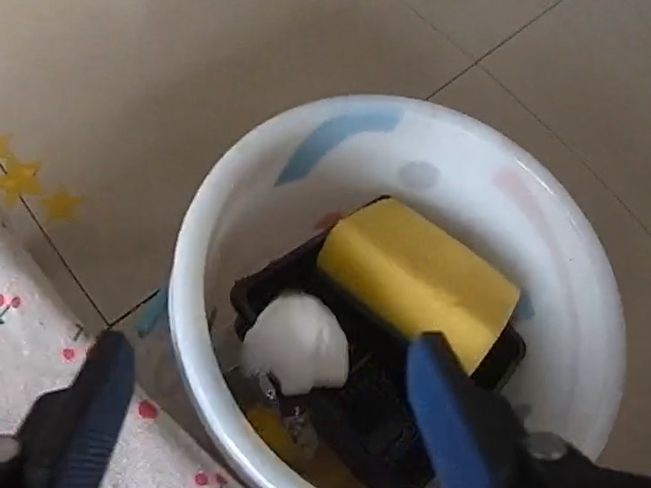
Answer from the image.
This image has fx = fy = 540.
From the camera's view, compared with the white bin at (583, 269), is the black tray at (380, 427) right or left?
Answer: left
At a 2.4 cm opening, is the white crumpled wad at (297, 345) too wide for the gripper fingers?
Answer: yes
The white crumpled wad at (297, 345) doesn't move. Which direction in the frame, up or down, does the black tray at (380, 427) have to travel to reach it?
Answer: up
